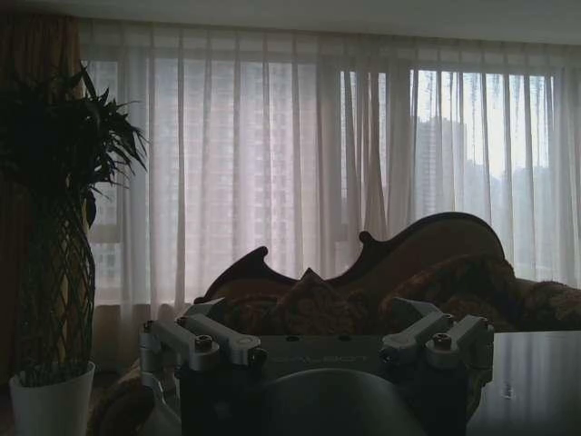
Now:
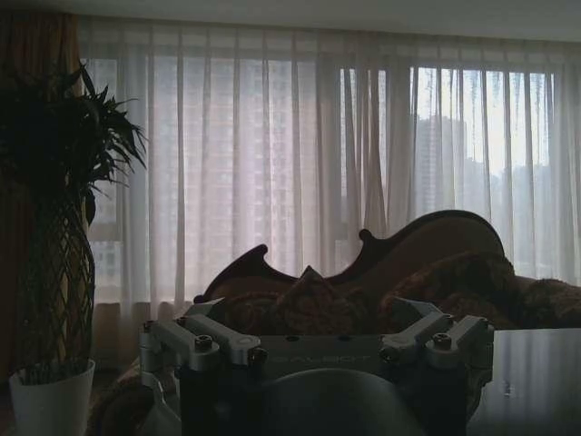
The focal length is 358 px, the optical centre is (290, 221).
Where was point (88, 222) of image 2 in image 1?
[88, 224]
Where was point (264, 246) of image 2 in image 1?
[264, 248]
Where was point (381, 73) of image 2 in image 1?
[381, 75]
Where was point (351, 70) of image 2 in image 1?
[352, 72]
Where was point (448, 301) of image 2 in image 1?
[449, 303]
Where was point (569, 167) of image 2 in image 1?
[569, 169]
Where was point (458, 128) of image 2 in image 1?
[458, 130]
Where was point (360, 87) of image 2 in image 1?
[361, 89]
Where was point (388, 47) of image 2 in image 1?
[389, 50]
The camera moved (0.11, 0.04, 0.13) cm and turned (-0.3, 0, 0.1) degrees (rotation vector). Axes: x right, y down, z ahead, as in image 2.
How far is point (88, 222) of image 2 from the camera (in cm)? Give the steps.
Same point in image 1: (88, 224)
Lens distortion: small
Corrected for the turn = (88, 224) rotated by (0.3, 0, -0.1) degrees = (88, 222)
Disparity in x = 88 - 88 = 0 px, too small to triangulate
Depth ≈ 180.7 cm
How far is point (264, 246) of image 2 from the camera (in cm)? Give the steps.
Same point in image 1: (264, 248)
Lens distortion: small
Corrected for the turn = (264, 248) rotated by (0.3, 0, -0.1) degrees = (264, 246)
Disparity in x = 264 - 264 = 0 px, too small to triangulate
Depth ≈ 183.9 cm
